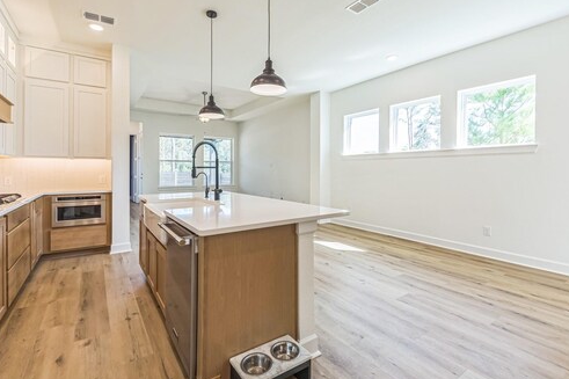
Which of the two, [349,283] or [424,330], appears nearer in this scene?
[424,330]

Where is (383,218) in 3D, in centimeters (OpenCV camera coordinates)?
(175, 51, 531)

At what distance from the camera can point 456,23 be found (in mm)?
3397

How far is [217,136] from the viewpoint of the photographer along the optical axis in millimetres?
9293

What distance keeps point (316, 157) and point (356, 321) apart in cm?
437

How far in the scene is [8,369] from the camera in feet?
5.37

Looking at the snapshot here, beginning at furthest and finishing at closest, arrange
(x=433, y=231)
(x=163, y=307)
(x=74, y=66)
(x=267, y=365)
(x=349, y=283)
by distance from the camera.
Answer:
(x=433, y=231) → (x=74, y=66) → (x=349, y=283) → (x=163, y=307) → (x=267, y=365)

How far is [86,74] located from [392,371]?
190 inches

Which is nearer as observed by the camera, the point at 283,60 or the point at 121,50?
the point at 121,50

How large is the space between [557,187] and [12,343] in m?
5.31

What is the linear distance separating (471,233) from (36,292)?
17.0 feet

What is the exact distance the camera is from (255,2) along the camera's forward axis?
289 cm

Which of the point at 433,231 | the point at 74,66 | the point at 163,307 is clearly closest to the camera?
the point at 163,307

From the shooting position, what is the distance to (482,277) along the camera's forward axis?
3331 millimetres

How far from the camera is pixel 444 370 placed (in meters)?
1.83

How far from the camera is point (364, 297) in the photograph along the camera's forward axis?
278 centimetres

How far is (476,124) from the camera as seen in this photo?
4.14 m

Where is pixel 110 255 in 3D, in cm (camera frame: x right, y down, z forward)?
(-238, 89, 381)

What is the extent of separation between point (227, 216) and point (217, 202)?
786mm

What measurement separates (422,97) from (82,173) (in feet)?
17.6

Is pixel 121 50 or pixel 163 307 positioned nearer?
pixel 163 307

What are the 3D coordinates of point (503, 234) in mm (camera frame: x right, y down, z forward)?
(2796, 569, 3884)

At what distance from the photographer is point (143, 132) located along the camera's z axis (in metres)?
7.95
